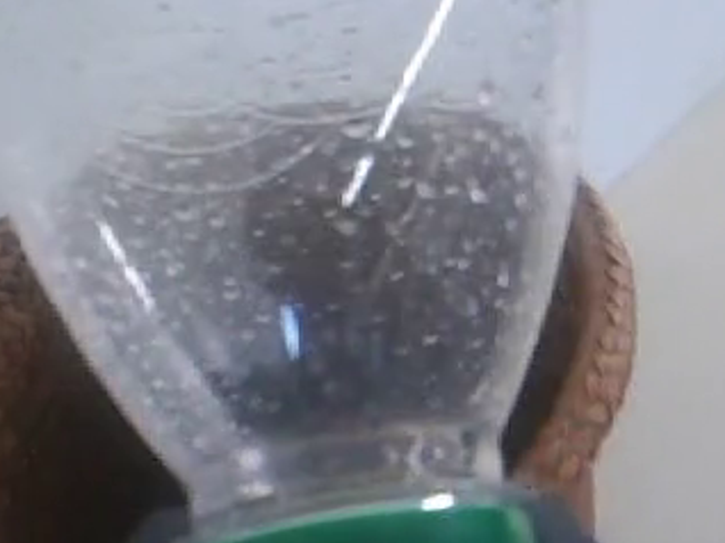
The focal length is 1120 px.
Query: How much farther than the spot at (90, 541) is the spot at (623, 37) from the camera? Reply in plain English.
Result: Something like 213 mm.
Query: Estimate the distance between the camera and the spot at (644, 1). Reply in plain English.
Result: About 700 mm from the camera.
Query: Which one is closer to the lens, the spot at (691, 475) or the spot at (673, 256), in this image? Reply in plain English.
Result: The spot at (691, 475).
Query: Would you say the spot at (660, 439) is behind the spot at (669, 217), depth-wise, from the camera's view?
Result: No.
